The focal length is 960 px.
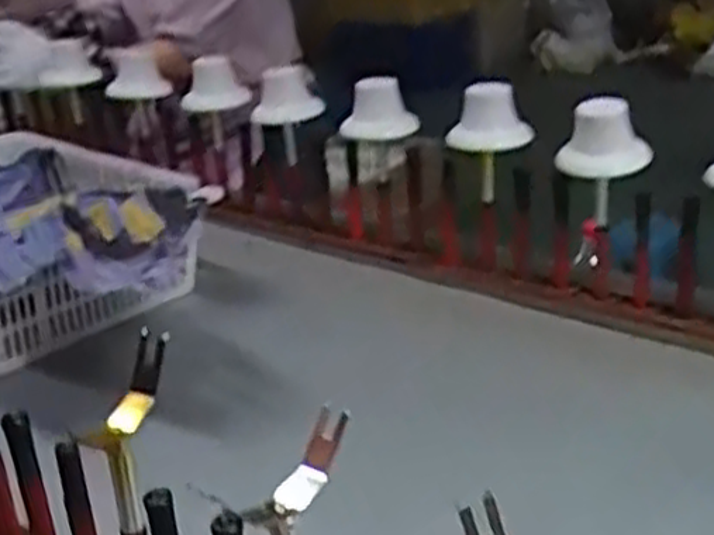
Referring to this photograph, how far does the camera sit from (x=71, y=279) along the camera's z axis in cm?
105.5

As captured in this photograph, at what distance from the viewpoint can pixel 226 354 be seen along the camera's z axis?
1113 millimetres

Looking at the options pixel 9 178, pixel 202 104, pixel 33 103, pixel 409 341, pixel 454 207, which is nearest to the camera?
pixel 409 341

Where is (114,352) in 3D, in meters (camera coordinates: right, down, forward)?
(-0.301, 0.106, 1.212)

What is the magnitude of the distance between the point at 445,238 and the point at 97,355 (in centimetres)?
48.0

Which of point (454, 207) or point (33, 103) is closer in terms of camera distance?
point (454, 207)

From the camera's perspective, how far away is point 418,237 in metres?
1.37

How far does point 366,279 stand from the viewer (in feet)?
3.79

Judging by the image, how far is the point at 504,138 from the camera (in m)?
1.19

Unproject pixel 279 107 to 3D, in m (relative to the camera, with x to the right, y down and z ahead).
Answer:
(-0.116, -0.240, 1.450)

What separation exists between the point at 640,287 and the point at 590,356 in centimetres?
13.4

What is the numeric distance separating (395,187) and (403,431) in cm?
46.4

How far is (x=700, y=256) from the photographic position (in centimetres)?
103.7

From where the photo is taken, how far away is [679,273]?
42.80 inches

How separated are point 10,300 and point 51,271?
0.07 meters

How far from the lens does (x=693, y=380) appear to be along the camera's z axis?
3.266 ft

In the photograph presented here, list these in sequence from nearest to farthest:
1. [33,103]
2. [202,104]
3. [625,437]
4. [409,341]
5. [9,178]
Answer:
[625,437] < [409,341] < [9,178] < [202,104] < [33,103]

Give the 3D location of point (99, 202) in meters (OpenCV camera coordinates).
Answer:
(-0.285, -0.073, 1.080)

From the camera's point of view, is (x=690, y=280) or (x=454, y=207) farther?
(x=454, y=207)

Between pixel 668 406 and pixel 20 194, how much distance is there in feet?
3.21

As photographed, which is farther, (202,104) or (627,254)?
(202,104)

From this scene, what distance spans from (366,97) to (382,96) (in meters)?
0.04

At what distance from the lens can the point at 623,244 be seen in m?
1.10
